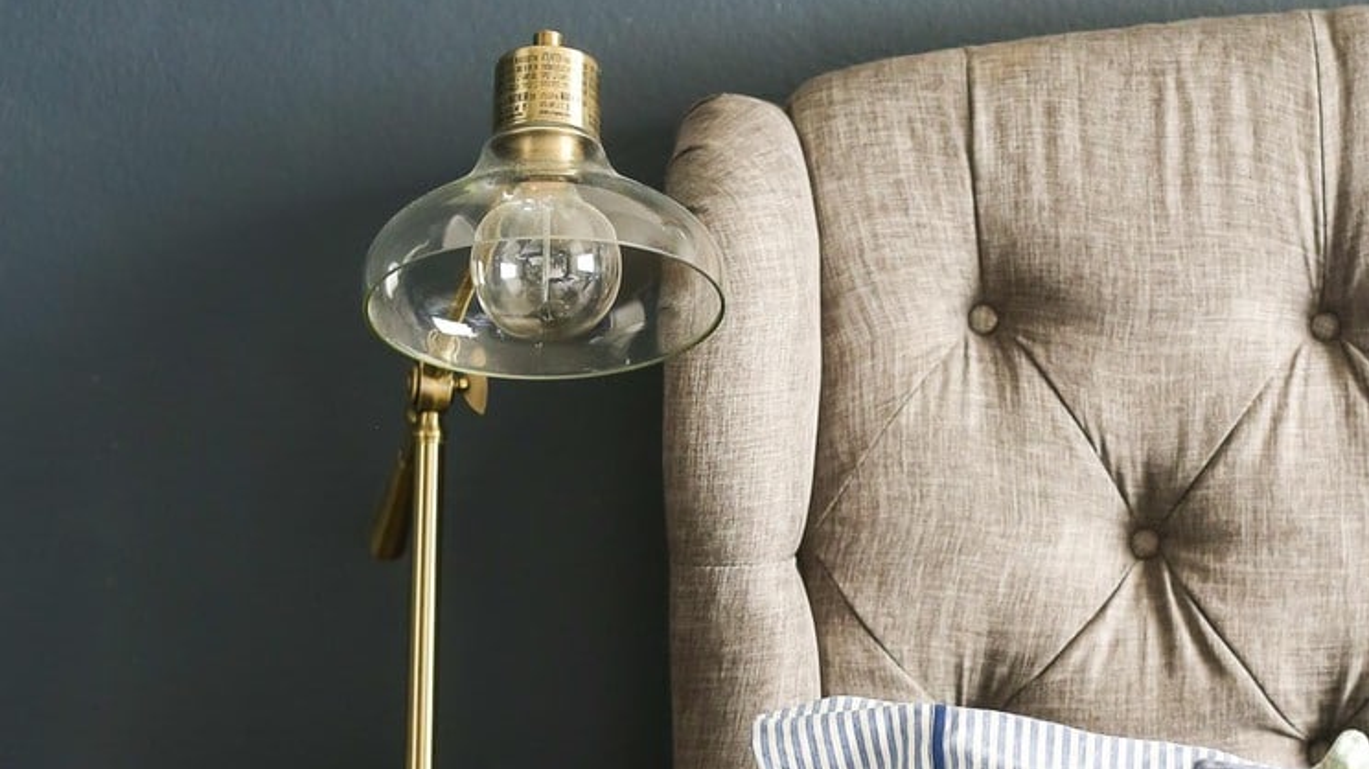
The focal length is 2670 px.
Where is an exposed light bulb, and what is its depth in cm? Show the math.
Location: (547, 262)
Edge pixels: (521, 183), (569, 337)
Apparent span = sqrt((569 - 521)^2 + (337 - 183)^2) = 161 px
Physical span: about 7.6 cm
Depth = focal length * physical span / apparent span = 2670 * 7.6 / 161 = 126.0 cm
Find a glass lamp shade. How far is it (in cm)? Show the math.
Location: (541, 267)
Edge pixels: (367, 269), (716, 267)
Apparent span = sqrt((716 - 367)^2 + (269 - 267)^2) = 349 px
Physical span: about 16.4 cm
Depth = focal length * physical span / apparent span = 2670 * 16.4 / 349 = 125.5 cm
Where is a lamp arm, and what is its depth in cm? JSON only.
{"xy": [418, 538], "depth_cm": 135.3}
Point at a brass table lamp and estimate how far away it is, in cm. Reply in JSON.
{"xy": [462, 330], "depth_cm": 129.9}
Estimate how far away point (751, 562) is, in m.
1.36
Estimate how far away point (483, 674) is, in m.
1.53
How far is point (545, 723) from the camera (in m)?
1.53
